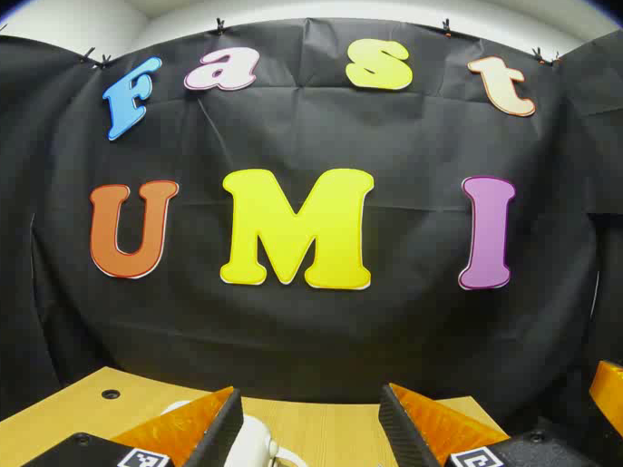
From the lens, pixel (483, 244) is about 63 cm away.
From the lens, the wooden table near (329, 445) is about 43 cm away.
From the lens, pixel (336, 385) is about 62 cm away.
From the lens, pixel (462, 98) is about 66 cm away.
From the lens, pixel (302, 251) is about 65 cm away.
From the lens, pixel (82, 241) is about 67 cm away.
